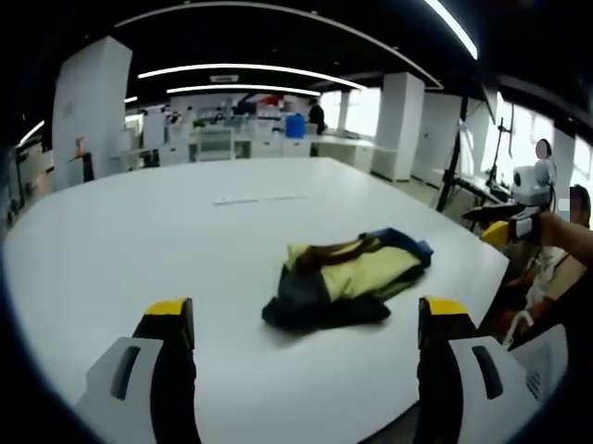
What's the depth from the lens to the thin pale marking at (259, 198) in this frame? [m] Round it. 0.57
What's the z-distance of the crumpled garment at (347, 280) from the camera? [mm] 247
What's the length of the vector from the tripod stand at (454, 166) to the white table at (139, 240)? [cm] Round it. 115
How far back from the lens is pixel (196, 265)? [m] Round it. 0.29
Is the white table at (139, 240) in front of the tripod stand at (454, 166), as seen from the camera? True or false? true
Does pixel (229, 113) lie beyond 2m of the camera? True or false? true
